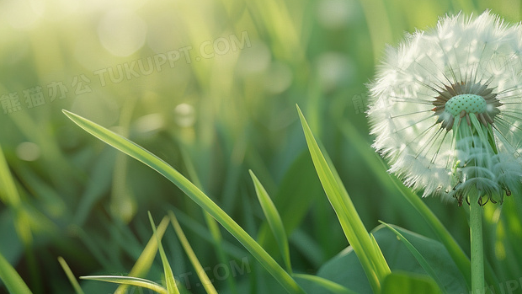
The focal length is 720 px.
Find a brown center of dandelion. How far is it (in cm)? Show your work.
Location: (466, 104)
Edges: (433, 108), (500, 102)
Size in pixels = √((500 - 433)² + (108 - 102)²) = 67 px
Actual size ≈ 1.5 cm
Depth = focal length · actual size / size in pixels = 720 · 1.5 / 67 = 16.1 cm
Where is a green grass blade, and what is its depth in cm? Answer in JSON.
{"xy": [345, 211], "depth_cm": 16.2}
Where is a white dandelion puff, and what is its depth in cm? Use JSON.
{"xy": [468, 107], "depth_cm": 15.6}
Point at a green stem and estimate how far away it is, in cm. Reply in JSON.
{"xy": [476, 255], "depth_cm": 15.1}
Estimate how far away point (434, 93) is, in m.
0.17
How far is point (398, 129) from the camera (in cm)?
17.2
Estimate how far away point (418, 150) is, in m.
0.17
